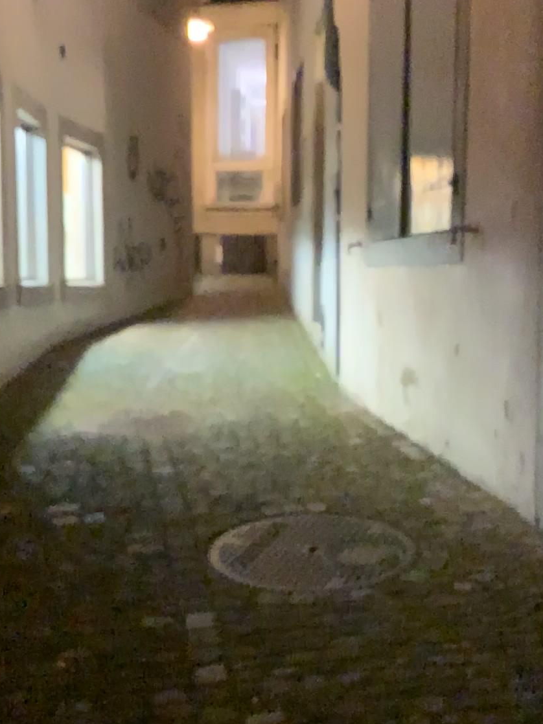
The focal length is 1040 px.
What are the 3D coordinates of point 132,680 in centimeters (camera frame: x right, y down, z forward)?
(-35, 81, 265)

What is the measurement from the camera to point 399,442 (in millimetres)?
4904

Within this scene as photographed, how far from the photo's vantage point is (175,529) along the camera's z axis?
3759mm

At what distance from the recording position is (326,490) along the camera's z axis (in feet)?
13.7

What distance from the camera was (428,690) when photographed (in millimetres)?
2557

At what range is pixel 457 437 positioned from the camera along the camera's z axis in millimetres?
4415

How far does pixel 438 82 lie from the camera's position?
480cm

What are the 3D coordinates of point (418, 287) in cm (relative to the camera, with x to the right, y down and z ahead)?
(70, -35, 491)

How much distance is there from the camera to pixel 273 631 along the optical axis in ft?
9.57

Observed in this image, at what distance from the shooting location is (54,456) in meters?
4.71

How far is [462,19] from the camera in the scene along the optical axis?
426cm

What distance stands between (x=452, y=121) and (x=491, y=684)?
264 cm

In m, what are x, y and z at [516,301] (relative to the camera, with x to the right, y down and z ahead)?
(0.89, -0.22, 3.79)
